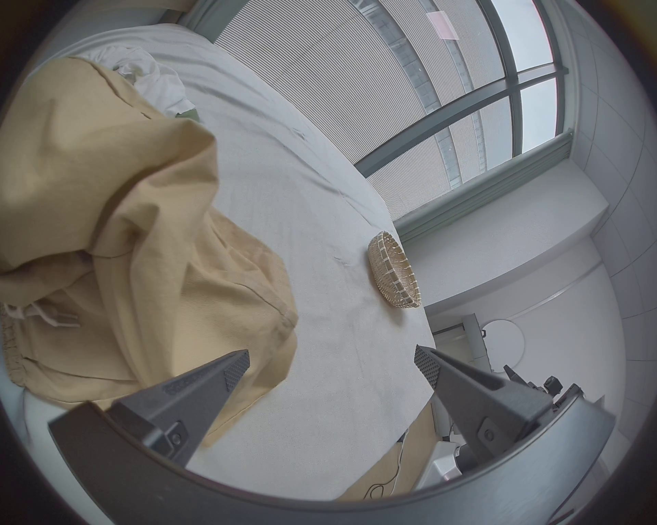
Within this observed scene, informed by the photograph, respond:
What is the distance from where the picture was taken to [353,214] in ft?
2.107

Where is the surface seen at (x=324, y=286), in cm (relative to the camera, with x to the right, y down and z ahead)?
(-0.6, 4.5, 33.3)

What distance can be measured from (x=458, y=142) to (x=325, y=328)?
171.5 cm

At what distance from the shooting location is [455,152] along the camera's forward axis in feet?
3.726

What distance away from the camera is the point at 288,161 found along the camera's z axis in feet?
1.381

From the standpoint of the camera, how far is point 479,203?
4.807ft

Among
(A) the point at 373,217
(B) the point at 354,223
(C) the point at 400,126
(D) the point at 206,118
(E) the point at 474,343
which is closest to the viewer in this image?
(D) the point at 206,118

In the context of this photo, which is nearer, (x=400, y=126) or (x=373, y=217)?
(x=373, y=217)

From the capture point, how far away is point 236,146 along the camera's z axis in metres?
0.294

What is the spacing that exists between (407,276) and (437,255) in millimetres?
1347

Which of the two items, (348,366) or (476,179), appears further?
(476,179)

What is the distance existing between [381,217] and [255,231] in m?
0.951

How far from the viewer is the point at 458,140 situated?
1.048 meters

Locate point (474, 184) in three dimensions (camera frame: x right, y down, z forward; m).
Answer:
(1.389, -0.744, 1.288)

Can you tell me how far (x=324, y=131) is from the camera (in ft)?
3.553

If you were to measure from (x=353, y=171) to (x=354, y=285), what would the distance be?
943 mm

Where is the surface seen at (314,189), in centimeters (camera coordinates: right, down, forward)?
(-3.7, -20.3, 46.9)

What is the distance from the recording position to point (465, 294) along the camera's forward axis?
1555mm

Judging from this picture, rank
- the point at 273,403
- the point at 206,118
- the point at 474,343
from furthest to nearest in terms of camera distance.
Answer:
the point at 474,343, the point at 206,118, the point at 273,403

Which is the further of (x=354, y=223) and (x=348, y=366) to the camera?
(x=354, y=223)

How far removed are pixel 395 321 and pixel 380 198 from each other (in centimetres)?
117.3

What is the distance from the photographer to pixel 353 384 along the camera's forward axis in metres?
0.272

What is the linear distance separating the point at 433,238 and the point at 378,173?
98.8 cm
